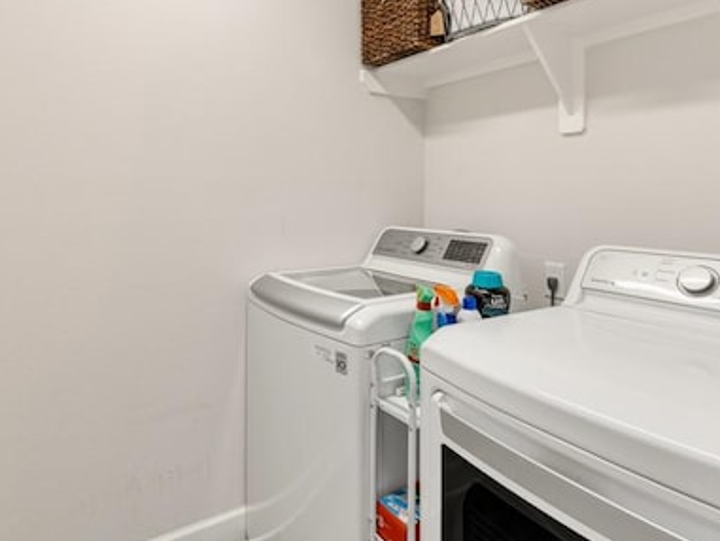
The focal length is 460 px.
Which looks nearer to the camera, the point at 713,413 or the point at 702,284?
the point at 713,413

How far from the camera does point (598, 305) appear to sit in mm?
1320

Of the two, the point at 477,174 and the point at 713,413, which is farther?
the point at 477,174

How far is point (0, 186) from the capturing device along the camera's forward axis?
1105mm

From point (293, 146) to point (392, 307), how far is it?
80cm

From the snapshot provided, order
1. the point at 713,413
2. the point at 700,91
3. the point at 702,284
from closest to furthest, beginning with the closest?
the point at 713,413 → the point at 702,284 → the point at 700,91

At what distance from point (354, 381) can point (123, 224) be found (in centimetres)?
83

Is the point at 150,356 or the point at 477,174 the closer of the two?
the point at 150,356

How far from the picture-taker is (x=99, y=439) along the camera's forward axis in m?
1.38

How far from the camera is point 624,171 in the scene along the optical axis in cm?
157

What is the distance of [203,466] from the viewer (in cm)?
162

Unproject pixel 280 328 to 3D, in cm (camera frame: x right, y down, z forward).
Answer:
(-25, 16, 141)

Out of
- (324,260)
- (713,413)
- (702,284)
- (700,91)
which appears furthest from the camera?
(324,260)

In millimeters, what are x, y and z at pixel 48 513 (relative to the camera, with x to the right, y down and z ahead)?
(-913, 698, 1319)

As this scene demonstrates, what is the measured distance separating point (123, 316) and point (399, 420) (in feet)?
2.83

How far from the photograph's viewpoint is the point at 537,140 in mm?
1758

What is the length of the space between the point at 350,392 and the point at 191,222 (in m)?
0.76

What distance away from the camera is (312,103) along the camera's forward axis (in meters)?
1.73

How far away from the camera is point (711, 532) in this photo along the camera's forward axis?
64 cm

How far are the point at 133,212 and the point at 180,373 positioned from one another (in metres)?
0.56

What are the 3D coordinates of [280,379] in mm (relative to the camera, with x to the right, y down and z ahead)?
(-254, 315, 1429)

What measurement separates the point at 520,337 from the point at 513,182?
3.26ft

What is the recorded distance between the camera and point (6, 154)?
1101 millimetres
